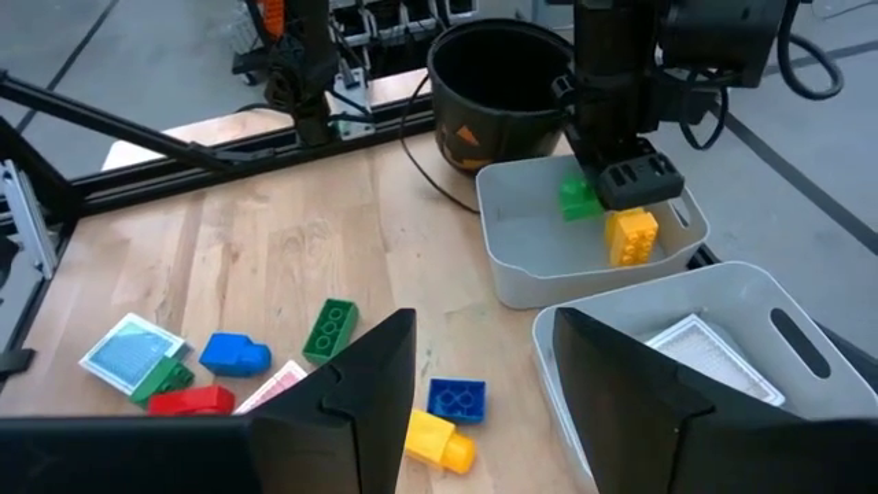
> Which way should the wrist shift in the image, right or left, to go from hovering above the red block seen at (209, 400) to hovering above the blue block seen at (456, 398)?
right
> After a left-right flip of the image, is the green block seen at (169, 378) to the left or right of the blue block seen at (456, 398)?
right
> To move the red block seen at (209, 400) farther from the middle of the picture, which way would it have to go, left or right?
left
